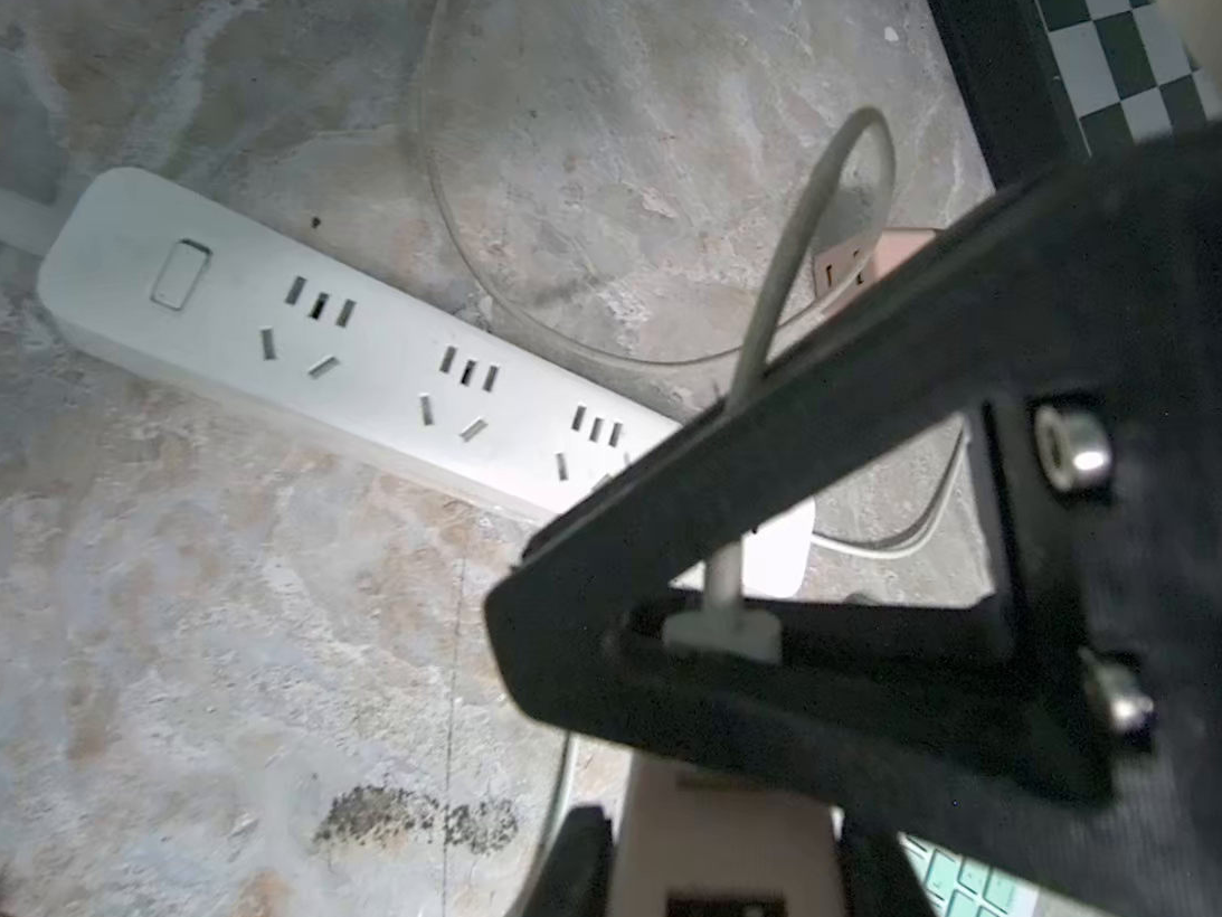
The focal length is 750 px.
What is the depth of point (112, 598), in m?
0.189
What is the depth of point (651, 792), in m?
0.084
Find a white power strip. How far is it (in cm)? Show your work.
Position in the image: (182, 291)
Endpoints: (315, 437), (387, 286)
Size in the image = √((387 − 315)² + (437 − 286)²) = 167 px
True size ≈ 4.2 cm
Distance from the camera = focal length × true size ÷ size in the image = 750 × 4.2 ÷ 167 = 18.9 cm
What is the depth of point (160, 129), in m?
0.206
